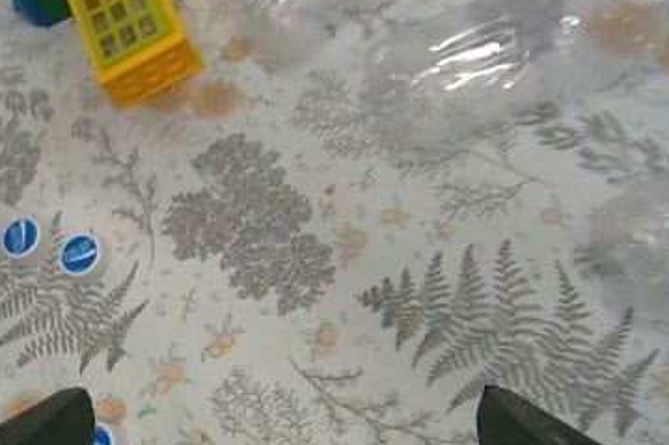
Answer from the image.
**How far forward of the tool tip is the bottle at <558, 38>, along the tool axis?
1) 322 mm 2) 609 mm**
1

**What's the horizontal offset of the bottle at <558, 38> from the tool tip in this view?
1) right 158 mm 2) left 158 mm**
1

